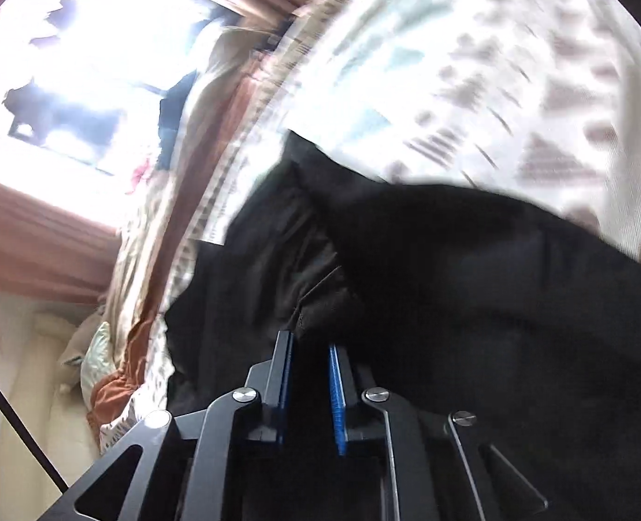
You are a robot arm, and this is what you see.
camera depth of the point at 392,283 (m): 0.138
nearest to cam (the point at 284,66|the point at 291,232): point at 291,232
distance camera to the point at 429,102 (m): 0.155
the point at 532,302 camera range (m): 0.088
3D distance between the point at 392,283 and the point at 532,302 (m): 0.067
